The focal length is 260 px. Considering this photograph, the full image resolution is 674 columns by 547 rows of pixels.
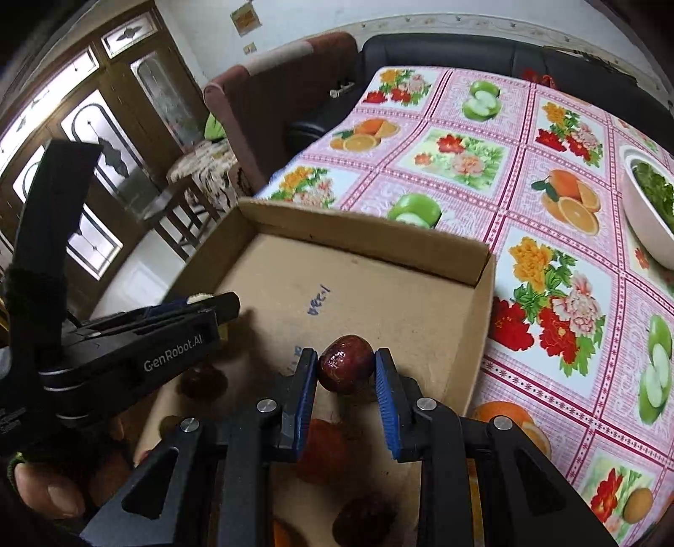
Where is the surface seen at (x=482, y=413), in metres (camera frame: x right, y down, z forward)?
(0.076, 0.067, 0.115)

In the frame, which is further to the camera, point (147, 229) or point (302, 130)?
point (147, 229)

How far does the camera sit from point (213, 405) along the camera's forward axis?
14.8cm

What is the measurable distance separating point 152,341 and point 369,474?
4.65 inches

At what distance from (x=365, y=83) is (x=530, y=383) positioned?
154.6cm

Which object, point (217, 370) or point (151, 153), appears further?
point (151, 153)

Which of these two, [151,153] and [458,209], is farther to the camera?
[151,153]

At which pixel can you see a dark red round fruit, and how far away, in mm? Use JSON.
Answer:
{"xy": [346, 369], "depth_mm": 107}

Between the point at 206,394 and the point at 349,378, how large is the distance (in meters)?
0.112

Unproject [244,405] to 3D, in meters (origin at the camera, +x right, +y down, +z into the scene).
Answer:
(-0.063, 0.073, 0.144)

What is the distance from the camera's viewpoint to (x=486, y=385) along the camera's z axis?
4.79 inches

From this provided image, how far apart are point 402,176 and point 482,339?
6.91 inches

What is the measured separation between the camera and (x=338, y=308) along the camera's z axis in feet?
0.543

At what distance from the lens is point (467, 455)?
61 millimetres

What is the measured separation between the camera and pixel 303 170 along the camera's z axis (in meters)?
0.270

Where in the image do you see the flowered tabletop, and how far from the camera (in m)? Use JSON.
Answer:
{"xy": [548, 261], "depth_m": 0.144}

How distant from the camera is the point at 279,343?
162 millimetres

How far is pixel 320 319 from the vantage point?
0.165 metres

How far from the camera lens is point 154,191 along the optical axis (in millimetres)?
2171
